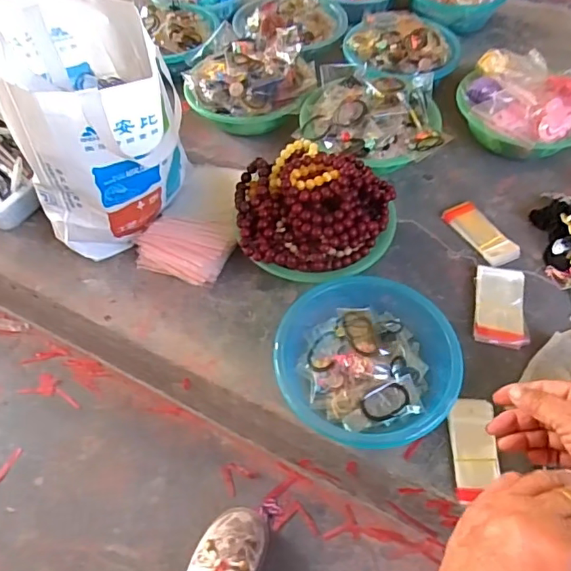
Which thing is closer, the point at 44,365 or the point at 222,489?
the point at 222,489

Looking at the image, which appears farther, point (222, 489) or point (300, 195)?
point (222, 489)

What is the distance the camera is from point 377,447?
608 millimetres

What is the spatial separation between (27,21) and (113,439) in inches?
24.87

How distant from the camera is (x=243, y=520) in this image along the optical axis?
72.8 centimetres

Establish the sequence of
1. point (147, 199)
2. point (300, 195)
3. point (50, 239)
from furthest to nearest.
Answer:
point (50, 239) → point (147, 199) → point (300, 195)

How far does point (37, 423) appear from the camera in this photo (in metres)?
0.86

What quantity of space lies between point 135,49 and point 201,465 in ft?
2.07

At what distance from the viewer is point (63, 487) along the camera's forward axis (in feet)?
2.60

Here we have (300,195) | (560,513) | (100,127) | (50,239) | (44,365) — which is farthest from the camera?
(44,365)

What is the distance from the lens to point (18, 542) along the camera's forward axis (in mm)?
752

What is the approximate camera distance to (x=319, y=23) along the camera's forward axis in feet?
3.57

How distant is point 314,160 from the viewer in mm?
720

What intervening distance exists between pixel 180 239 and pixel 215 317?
128 mm

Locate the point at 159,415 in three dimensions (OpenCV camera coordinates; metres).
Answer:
(-0.213, 0.218, 0.857)

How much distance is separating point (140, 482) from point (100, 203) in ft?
1.42

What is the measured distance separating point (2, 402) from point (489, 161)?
37.97 inches

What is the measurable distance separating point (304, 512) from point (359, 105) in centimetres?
66.9

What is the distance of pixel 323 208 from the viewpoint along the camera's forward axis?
71.1 cm

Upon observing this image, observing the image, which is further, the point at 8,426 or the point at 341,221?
the point at 8,426

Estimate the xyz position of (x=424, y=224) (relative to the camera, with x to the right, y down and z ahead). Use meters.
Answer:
(0.227, -0.099, 0.832)

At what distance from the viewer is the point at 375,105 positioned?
876 millimetres

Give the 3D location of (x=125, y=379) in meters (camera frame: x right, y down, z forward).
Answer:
(-0.285, 0.167, 0.904)
